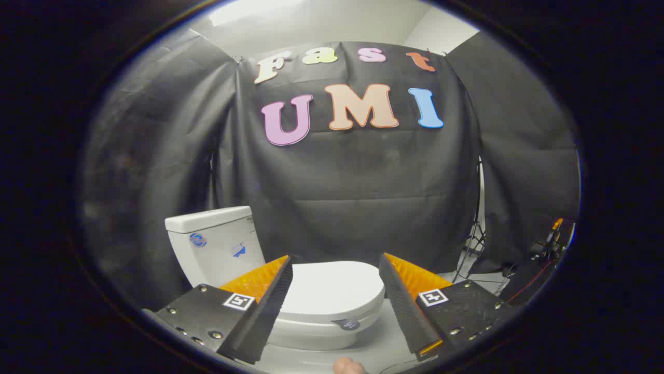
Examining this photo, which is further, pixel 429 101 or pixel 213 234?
pixel 429 101

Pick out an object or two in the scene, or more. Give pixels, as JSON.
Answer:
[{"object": "small dark round tag", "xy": [348, 324]}, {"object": "tripod stand", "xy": [473, 239]}]

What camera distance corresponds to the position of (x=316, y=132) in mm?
814

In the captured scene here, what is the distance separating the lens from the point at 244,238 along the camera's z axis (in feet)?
1.785

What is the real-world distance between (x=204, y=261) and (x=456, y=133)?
50.00 inches

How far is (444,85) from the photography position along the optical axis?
712 millimetres

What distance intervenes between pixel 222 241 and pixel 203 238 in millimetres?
79

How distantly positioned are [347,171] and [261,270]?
2.431ft

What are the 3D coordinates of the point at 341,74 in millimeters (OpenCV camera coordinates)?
(29, -798, 754)

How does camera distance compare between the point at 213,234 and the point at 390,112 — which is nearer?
the point at 213,234

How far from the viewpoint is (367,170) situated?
0.805 metres

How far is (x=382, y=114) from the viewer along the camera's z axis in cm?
76.7

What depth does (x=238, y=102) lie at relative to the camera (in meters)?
0.793

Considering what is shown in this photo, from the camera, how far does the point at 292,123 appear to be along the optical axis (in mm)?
828

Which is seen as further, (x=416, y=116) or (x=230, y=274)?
(x=416, y=116)

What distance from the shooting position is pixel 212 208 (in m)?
0.717

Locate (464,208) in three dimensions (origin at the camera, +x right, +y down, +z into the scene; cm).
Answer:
(72.9, 9.6, 76.8)

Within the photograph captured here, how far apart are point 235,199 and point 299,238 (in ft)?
1.398
